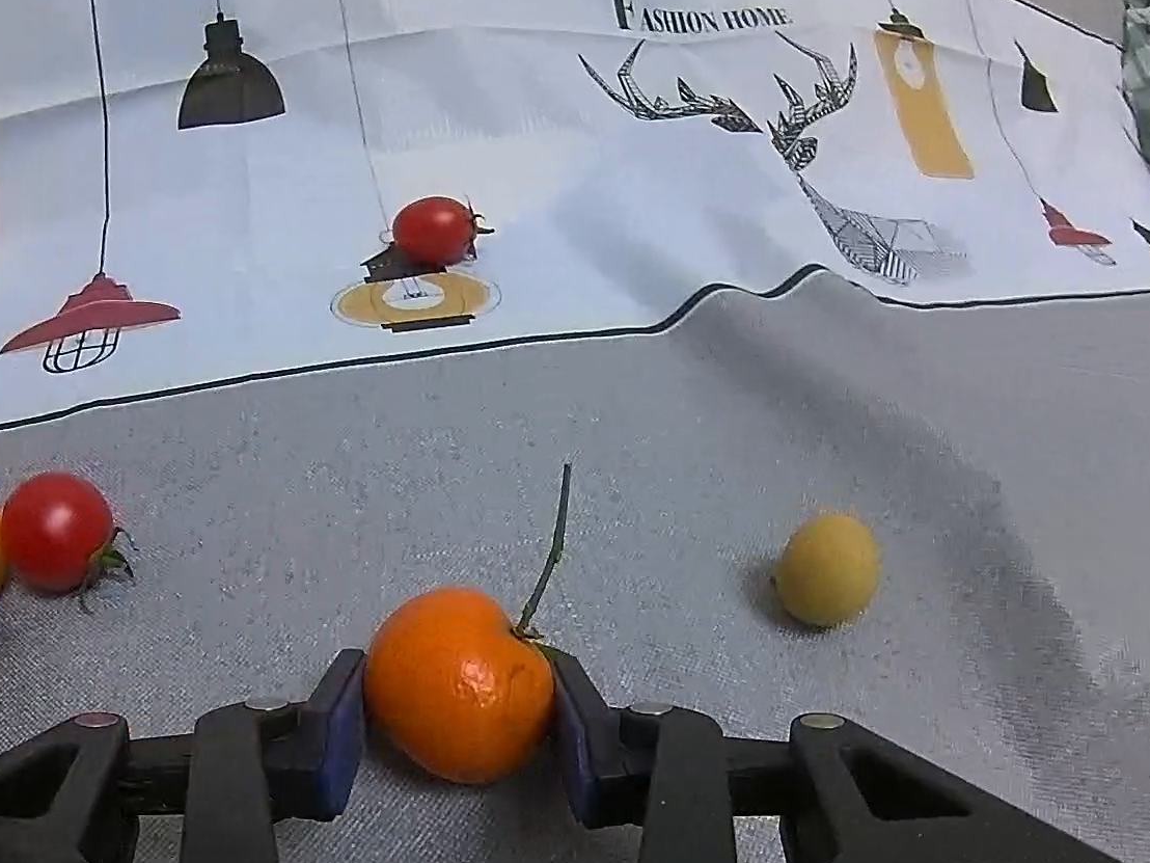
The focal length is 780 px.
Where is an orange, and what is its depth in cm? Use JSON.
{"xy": [465, 697], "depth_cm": 12.2}
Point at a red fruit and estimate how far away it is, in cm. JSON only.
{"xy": [436, 228], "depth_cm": 31.4}
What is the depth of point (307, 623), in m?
0.18
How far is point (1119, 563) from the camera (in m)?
0.18
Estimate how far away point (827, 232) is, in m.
0.33
